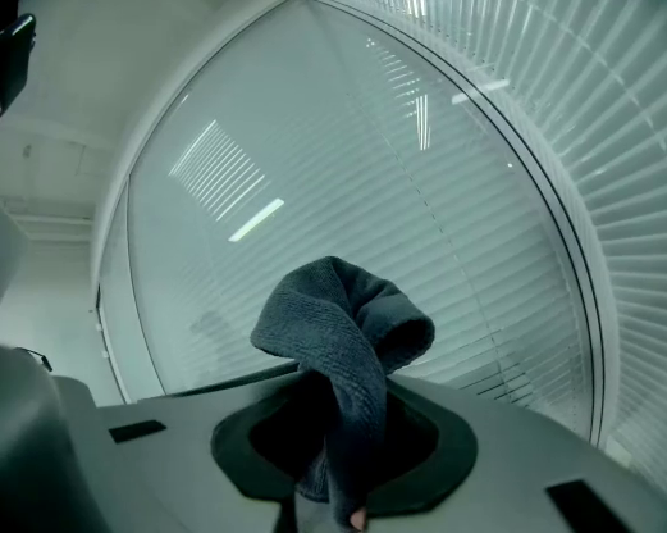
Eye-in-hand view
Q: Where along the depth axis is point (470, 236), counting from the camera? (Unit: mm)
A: 259 mm
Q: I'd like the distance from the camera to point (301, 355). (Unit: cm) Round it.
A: 9 cm
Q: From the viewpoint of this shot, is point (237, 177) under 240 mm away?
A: No
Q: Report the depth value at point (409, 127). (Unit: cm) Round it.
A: 29 cm
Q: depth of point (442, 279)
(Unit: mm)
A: 273 mm
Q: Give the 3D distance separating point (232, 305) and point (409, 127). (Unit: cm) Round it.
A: 53 cm
